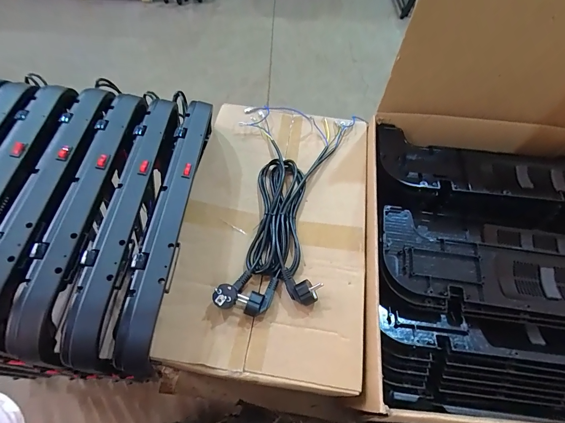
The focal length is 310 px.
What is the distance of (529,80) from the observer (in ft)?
1.97

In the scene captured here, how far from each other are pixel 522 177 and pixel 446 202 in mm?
164

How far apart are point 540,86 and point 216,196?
26.43 inches

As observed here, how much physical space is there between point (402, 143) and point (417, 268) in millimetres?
292

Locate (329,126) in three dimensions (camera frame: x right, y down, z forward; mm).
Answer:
(104, -188, 681)

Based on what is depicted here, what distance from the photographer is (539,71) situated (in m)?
0.58

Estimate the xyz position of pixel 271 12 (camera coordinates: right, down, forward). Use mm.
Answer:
(-87, -1619, 2496)

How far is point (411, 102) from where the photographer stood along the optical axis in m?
0.66

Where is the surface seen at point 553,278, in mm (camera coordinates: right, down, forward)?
(492, 121, 559)

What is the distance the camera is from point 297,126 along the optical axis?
2.258 feet

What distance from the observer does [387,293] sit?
592 mm

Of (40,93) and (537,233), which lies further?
(537,233)

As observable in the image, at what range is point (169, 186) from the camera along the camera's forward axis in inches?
18.82

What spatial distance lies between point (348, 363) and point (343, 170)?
1.159 feet

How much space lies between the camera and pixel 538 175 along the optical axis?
63.7 cm

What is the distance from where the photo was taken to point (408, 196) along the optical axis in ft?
2.04

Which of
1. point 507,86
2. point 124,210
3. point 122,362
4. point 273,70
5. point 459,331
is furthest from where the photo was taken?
point 273,70

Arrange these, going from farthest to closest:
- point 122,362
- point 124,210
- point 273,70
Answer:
point 273,70, point 124,210, point 122,362

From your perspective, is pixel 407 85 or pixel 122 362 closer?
pixel 122 362

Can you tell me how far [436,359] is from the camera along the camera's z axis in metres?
0.55

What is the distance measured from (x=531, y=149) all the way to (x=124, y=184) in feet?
2.84

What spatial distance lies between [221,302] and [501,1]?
659 mm

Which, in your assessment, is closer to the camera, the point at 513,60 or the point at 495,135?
the point at 513,60
